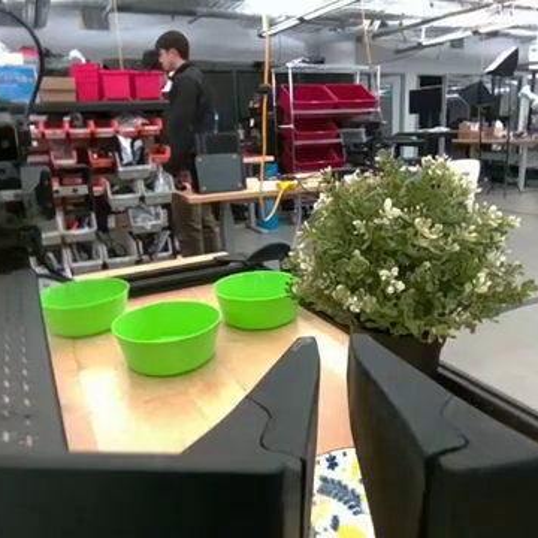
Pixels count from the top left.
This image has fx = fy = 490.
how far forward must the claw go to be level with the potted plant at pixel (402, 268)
24.4 centimeters
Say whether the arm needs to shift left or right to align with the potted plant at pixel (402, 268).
right
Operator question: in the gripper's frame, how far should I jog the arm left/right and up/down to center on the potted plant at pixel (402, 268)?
right: 8.0 centimeters, then down: 6.7 centimeters
